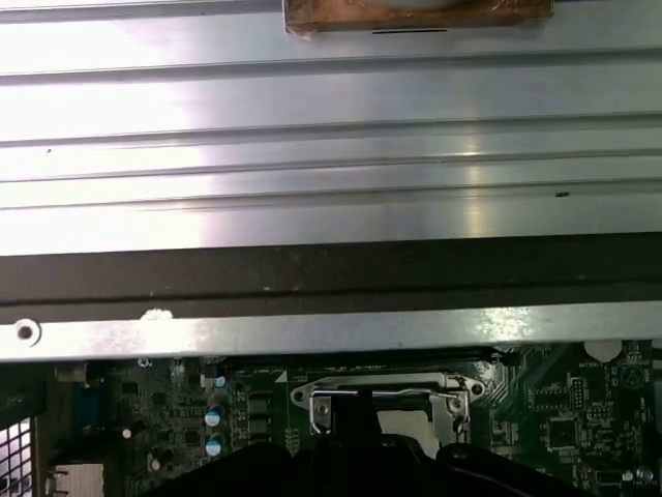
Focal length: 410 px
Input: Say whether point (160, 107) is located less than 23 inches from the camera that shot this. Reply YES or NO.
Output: YES
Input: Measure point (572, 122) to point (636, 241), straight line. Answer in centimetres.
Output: 21.6 centimetres
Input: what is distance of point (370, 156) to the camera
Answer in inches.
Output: 9.8 inches
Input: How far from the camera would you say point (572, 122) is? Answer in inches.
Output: 9.7 inches
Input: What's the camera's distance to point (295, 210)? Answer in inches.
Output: 9.9 inches
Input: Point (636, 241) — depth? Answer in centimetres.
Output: 6.9 centimetres
